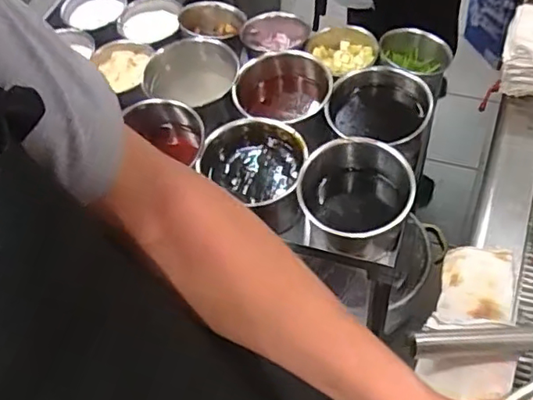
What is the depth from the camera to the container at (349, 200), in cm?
85.4
